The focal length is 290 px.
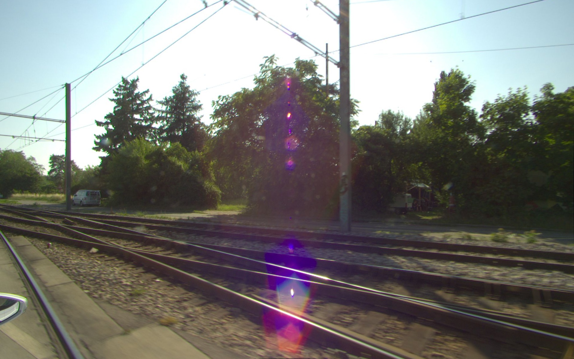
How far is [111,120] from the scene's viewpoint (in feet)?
167

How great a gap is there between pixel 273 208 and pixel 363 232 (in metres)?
10.1

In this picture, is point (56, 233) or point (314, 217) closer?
point (56, 233)

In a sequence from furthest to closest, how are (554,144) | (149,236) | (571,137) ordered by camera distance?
(554,144)
(571,137)
(149,236)

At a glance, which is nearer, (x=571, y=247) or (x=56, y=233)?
(x=571, y=247)

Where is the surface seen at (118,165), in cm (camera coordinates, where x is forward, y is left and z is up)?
(3035, 1745, 193)

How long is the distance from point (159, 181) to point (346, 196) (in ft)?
71.5

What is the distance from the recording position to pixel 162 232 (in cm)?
1130

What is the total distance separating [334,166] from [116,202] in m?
28.6

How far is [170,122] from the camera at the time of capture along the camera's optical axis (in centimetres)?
4946

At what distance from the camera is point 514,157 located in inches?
582

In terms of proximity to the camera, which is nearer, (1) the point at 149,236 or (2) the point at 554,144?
(1) the point at 149,236

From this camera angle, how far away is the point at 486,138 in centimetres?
1526

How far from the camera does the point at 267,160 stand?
1792 centimetres

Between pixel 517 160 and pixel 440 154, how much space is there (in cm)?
359

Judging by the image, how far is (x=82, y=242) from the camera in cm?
912

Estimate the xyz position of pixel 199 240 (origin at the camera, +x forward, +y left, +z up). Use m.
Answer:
(9.69, 2.90, -1.76)

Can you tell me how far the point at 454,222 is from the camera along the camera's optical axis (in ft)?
47.1

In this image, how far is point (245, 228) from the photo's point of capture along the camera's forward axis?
11989mm

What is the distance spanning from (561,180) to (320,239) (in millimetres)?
11806

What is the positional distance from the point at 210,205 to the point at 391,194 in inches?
635

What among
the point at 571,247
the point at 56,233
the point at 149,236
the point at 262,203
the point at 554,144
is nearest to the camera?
the point at 571,247

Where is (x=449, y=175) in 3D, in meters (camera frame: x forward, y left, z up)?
(17.55, -9.70, 0.53)
